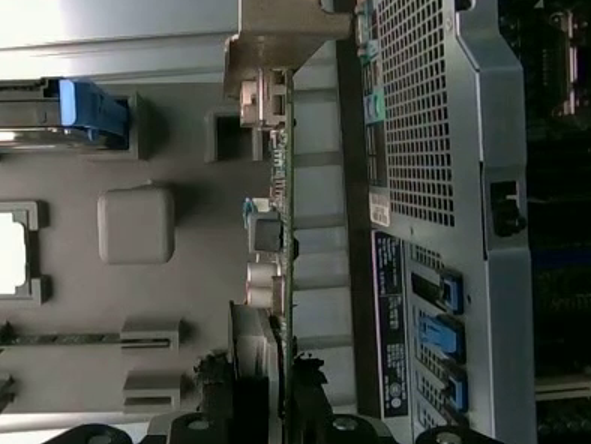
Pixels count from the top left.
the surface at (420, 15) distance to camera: 10.2 inches
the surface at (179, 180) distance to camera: 14.4 inches
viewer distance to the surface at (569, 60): 14.6 inches
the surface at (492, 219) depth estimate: 8.7 inches
